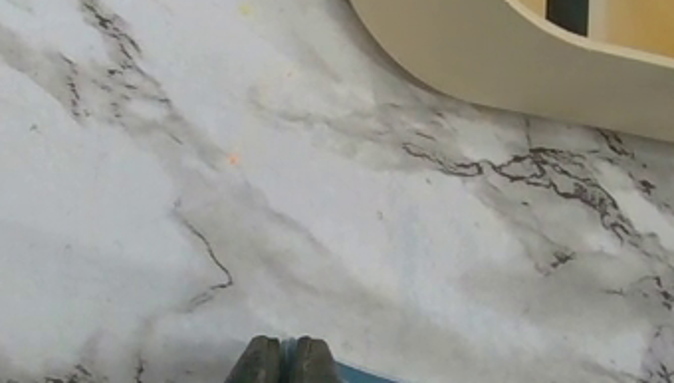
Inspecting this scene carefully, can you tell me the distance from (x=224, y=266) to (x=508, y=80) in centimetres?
6.9

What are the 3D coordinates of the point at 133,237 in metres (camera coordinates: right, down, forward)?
(-0.037, 0.009, 0.158)

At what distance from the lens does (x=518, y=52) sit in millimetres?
168

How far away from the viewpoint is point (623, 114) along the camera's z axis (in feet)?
0.636

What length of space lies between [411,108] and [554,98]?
31 mm

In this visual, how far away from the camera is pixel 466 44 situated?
0.173 meters

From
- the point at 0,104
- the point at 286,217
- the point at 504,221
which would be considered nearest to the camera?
the point at 0,104

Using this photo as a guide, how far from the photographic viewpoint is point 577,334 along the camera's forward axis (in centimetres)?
20.1

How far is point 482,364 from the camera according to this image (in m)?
0.186

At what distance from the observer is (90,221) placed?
155 mm

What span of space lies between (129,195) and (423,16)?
0.221 ft

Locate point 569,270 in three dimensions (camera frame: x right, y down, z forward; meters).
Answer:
(0.055, 0.019, 0.204)

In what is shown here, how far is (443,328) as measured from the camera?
184 millimetres

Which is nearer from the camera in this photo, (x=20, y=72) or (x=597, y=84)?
(x=20, y=72)

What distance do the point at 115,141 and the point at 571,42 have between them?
86 millimetres

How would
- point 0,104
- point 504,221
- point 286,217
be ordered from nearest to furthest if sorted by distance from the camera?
1. point 0,104
2. point 286,217
3. point 504,221

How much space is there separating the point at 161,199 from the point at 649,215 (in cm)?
12.7

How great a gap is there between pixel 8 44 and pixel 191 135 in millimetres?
37

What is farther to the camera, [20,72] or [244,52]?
[244,52]

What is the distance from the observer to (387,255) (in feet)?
0.595

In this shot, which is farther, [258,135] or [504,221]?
[504,221]

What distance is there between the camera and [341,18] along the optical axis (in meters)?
0.189

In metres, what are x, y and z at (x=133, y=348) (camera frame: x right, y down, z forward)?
(-0.037, 0.028, 0.153)
